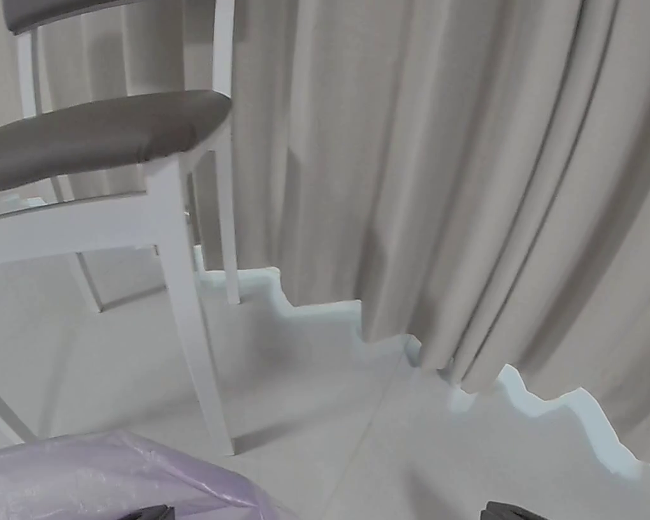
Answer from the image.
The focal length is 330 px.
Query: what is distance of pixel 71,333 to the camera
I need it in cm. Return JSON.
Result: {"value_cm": 61.3}
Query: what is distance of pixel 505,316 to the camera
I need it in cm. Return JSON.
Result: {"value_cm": 46.4}
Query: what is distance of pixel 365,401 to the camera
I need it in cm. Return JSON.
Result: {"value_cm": 53.8}
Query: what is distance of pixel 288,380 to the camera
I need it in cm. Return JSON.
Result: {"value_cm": 56.5}
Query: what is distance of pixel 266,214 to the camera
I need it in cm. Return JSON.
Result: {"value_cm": 76.2}
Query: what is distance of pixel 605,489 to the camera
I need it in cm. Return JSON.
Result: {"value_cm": 38.5}
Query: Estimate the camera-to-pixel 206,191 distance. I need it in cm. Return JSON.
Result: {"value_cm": 69.1}
